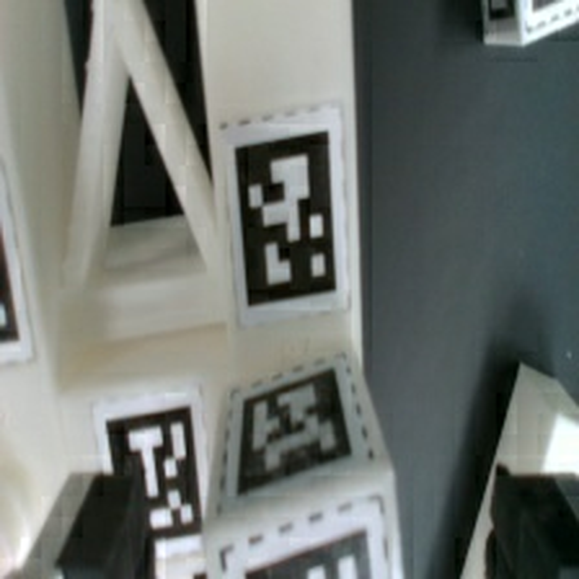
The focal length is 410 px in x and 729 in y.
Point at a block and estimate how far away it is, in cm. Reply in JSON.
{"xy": [303, 484], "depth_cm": 7.4}
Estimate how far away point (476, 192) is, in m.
0.193
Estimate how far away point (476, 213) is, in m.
0.195
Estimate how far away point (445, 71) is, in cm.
18.3
